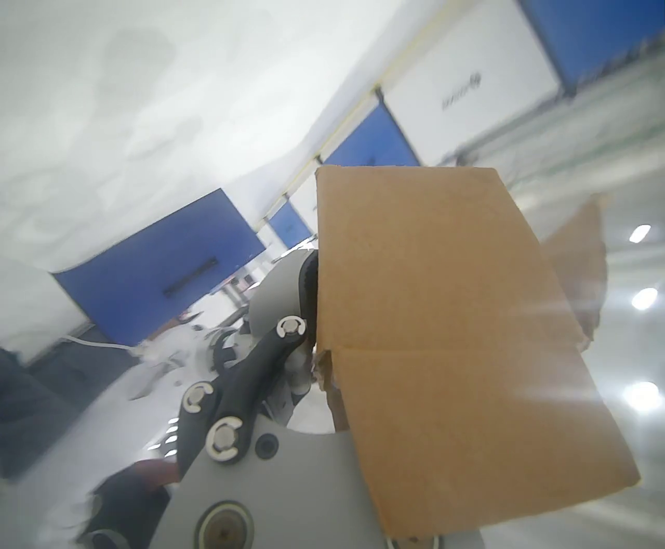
Longest visible extent of the cardboard near (x=449, y=332)? No need to be exact.
=> approx. 113 mm
How far into the scene is the cardboard near (x=449, y=332), counting from the camera? No need to be exact.
=> approx. 68 mm
